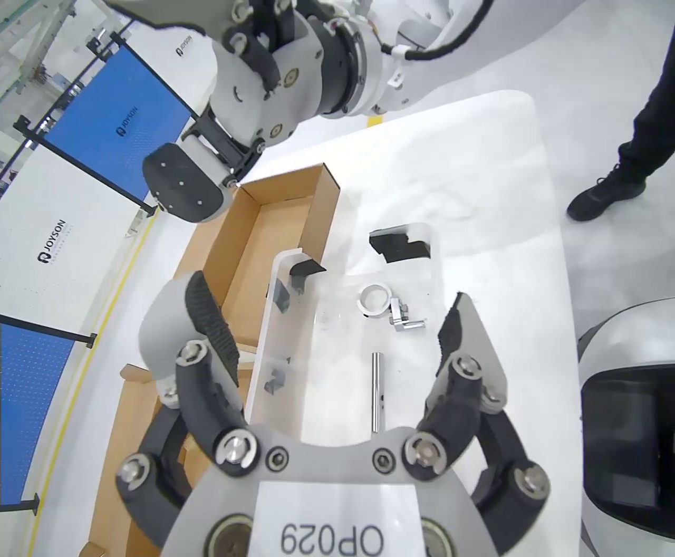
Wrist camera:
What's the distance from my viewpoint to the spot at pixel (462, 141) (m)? About 0.381 m.
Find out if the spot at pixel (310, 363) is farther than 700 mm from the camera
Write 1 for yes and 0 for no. 0
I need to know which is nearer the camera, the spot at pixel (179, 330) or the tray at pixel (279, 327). That's the spot at pixel (179, 330).
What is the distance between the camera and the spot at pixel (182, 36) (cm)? I'd estimate 286.5 cm.
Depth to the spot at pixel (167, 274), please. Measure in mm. Roughly 2024 mm from the viewpoint.
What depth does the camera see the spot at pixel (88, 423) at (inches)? That's 68.1 in.
